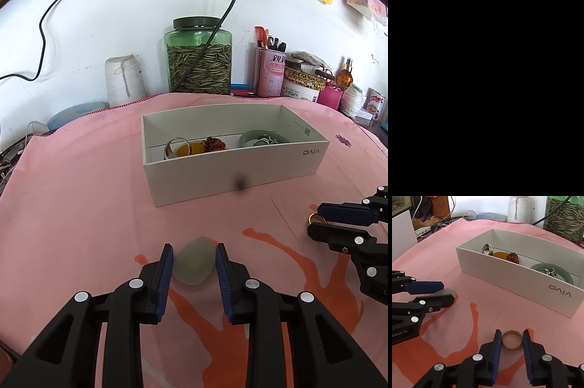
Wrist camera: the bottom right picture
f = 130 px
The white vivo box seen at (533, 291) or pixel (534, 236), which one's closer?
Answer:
white vivo box seen at (533, 291)
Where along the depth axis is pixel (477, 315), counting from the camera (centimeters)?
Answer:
14.9
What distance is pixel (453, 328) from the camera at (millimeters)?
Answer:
140
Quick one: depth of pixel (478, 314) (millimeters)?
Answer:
150
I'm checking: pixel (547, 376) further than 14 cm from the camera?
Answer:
no
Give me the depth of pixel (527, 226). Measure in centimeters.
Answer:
25.8
